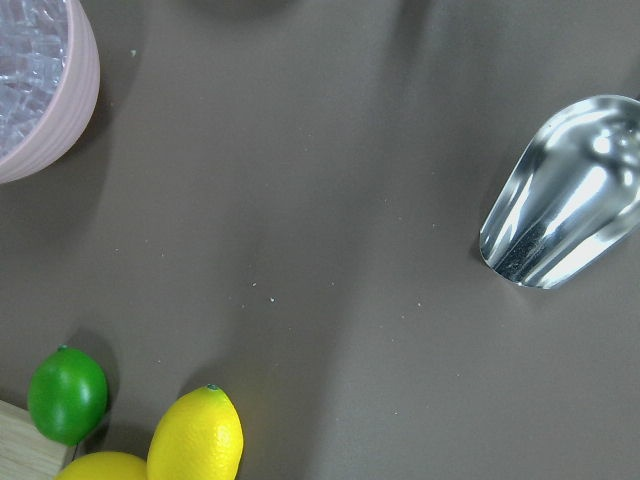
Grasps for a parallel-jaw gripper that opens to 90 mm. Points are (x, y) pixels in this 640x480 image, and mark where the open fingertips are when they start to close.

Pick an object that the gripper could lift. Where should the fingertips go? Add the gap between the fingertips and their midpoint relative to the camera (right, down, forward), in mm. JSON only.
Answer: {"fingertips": [[60, 339], [92, 444]], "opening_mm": 89, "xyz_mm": [-200, 125, 376]}

